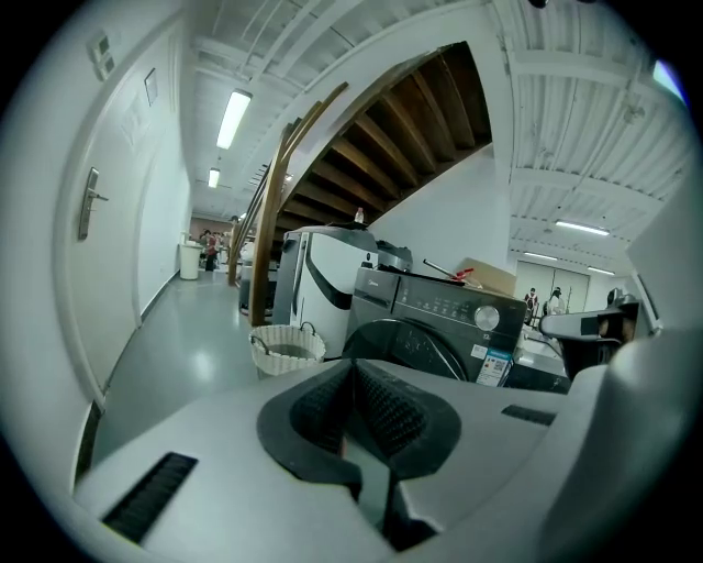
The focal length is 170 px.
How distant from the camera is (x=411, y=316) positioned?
52.7 cm

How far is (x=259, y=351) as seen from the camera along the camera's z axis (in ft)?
2.301

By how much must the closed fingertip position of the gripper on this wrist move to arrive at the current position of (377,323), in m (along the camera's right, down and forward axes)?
(0.088, 0.118, 0.517)

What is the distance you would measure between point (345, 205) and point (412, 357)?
77.76 inches

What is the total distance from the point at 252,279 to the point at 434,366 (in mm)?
1874

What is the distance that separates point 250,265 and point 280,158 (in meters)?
1.325

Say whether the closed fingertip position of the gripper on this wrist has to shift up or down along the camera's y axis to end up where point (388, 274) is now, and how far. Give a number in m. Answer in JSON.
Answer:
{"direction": "up", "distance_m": 0.073}

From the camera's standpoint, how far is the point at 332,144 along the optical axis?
115.7 cm

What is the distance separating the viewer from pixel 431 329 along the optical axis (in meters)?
0.477

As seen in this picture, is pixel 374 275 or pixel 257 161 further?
pixel 257 161

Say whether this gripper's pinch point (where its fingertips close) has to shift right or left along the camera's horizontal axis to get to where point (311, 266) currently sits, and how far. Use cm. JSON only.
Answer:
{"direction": "left", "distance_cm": 27.3}

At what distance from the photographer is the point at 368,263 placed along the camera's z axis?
1.144m

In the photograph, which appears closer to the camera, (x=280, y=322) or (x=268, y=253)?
(x=280, y=322)

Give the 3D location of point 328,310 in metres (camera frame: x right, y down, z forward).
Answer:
(-0.144, 0.191, 1.001)

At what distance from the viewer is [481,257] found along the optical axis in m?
1.597

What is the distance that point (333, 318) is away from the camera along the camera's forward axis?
100.6cm

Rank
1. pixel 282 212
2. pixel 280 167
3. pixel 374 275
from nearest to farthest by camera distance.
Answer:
pixel 374 275 < pixel 280 167 < pixel 282 212

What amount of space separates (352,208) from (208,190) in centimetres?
412.0

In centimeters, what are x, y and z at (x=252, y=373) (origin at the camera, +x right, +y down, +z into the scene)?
(-73.5, 68.8, 101.5)

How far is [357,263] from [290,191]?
3.654ft

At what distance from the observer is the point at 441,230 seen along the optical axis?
184.8cm

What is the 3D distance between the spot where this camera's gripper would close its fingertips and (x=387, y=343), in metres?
0.530

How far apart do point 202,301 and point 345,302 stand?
252.9 centimetres

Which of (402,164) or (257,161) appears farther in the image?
(257,161)

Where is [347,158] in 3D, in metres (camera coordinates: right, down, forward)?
(-0.045, -1.124, 1.349)

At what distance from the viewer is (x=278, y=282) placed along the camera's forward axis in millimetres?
1291

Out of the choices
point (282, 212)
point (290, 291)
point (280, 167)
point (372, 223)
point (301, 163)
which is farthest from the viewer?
point (372, 223)
